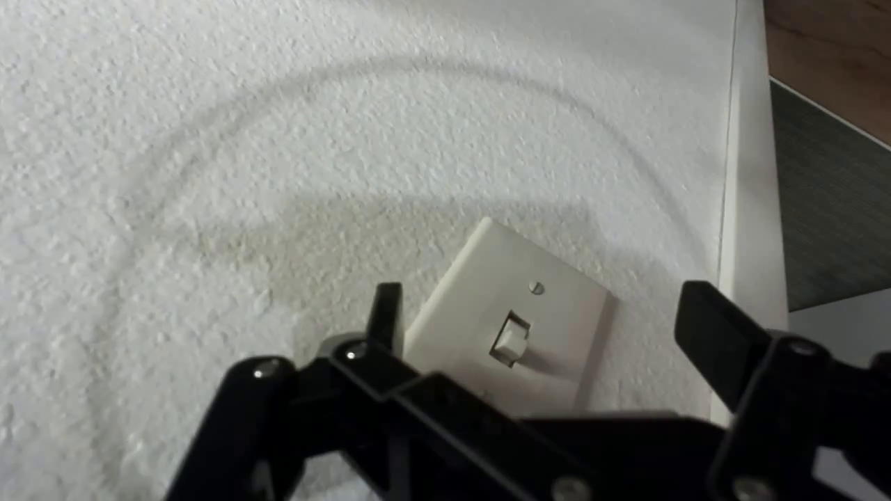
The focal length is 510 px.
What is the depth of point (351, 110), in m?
0.26
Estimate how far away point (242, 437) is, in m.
0.09
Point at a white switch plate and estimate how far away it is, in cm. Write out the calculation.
Position in the image: (484, 289)
Edge pixels: (438, 284), (584, 372)
Apparent span = sqrt((584 - 438)^2 + (372 - 284)^2) = 170 px
Physical span ≈ 6.7 cm
Distance from the camera = focal length * physical span / apparent span = 510 * 6.7 / 170 = 20.1 cm
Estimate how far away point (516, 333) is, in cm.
19.6
